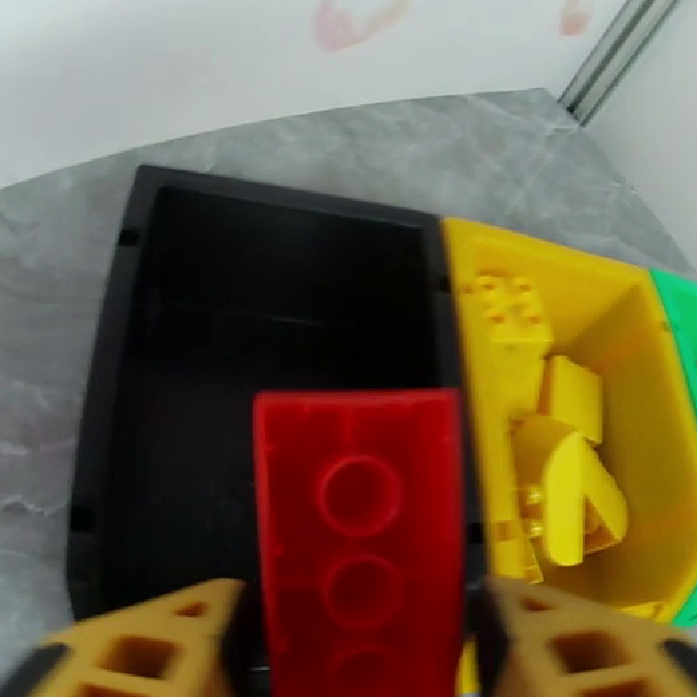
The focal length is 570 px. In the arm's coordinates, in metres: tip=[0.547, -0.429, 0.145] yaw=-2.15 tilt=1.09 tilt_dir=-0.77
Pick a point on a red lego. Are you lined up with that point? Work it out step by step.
Red lego: at (357, 506)
Spot straight below the gripper: (381, 600)
Offset right in the picture ≈ -0.009 m
Offset up in the picture ≈ 0.013 m
Picture right, in the arm's axes = (cos(yaw), sin(yaw)) = (cos(-2.15), sin(-2.15)) = (-0.547, -0.837)
Picture up, in the arm's axes = (-sin(yaw), cos(yaw)) = (0.837, -0.547)
Move = offset right × picture right + offset up × picture up = -0.009 × (-0.547, -0.837) + 0.013 × (0.837, -0.547) = (0.016, 0.000) m
Target = tip + move = (0.547, -0.429) + (0.016, 0.000) = (0.563, -0.429) m
Length of the move = √(0.016² + 0.000²) = 0.016 m
Lined up (within 0.02 m)? 0.016 < 0.02, so yes
